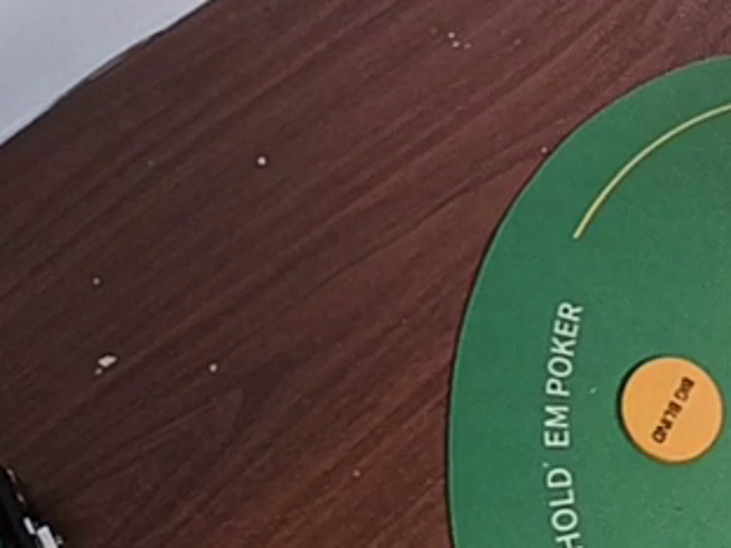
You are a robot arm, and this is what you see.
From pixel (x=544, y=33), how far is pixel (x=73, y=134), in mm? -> That's roughly 294mm.
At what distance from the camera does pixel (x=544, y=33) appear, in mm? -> The camera is 461mm from pixel (x=544, y=33).
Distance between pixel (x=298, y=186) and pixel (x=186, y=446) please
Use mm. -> That's roughly 150mm.
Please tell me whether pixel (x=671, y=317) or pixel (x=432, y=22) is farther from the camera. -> Pixel (x=432, y=22) lies farther out.
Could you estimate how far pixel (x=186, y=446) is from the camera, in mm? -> It's 348mm away.
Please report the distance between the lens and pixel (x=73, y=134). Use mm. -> Estimated at 447mm.
